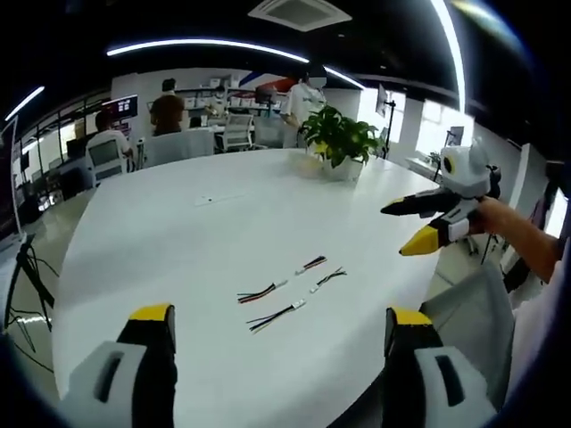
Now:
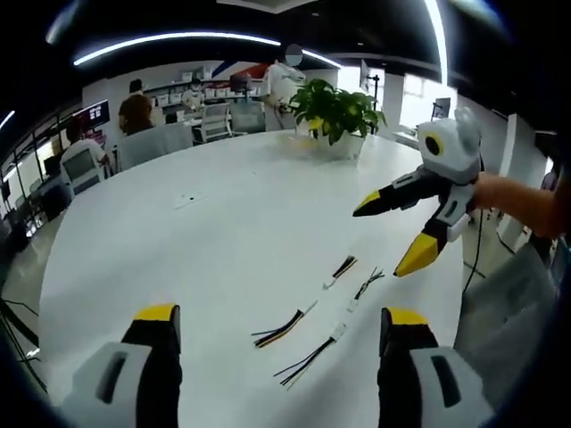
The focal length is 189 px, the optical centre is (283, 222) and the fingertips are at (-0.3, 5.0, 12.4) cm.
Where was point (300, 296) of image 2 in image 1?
[275, 273]
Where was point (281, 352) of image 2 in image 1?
[254, 308]
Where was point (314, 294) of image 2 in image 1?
[286, 275]
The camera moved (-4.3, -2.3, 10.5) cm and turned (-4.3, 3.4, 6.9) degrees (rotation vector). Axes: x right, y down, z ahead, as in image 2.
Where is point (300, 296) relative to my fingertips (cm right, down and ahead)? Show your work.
Match in image 1: (275, 273)
Lens distortion: small
Without the rotation = (275, 273) rotated by (4.3, -3.4, -6.9) degrees = (269, 259)
Shift in y = 259 - 296 = -37 px
Pixels from centre = 259 - 222 = 37 px
Depth = (focal length * move down - pixels from centre * move ahead) / shift = (189 * (-2.3) - 37 * 10.5) / (-37) = (-434.7 - 388.5) / (-37) = -823.2 / (-37) = 22.2 cm
Right of the camera: about 2.1 cm
Down from the camera: about 9.2 cm
From the fingertips = (right, down, depth) - fingertips = (2.1, 9.2, 22.2) - (-0.3, 5.0, 12.4) = (2.4, 4.2, 9.8) cm
Between the fingers? no
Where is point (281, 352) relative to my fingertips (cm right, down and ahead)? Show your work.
Match in image 1: (254, 308)
Lens distortion: too large to triangulate
Estimated depth: about 16.9 cm
Right of the camera: about -0.2 cm
Down from the camera: about 14.1 cm
From the fingertips = (right, down, depth) - fingertips = (-0.2, 14.1, 16.9) - (-0.3, 5.0, 12.4) = (0.1, 9.1, 4.5) cm
Between the fingers? no
